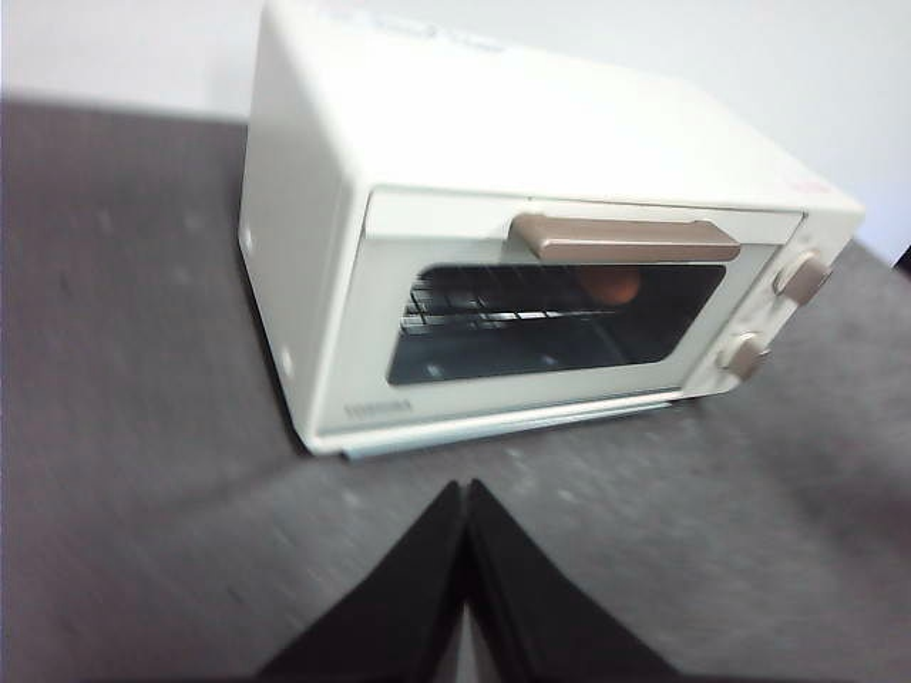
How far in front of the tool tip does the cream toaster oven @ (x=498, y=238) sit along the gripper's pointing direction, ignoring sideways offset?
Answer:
211 millimeters.
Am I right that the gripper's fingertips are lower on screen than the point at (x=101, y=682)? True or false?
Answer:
False.
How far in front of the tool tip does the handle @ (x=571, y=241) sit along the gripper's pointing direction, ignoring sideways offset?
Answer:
195 millimeters.
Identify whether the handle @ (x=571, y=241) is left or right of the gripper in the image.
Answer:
Right.
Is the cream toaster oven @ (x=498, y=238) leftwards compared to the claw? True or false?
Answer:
False.
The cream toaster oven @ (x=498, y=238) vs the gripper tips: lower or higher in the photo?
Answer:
Higher.
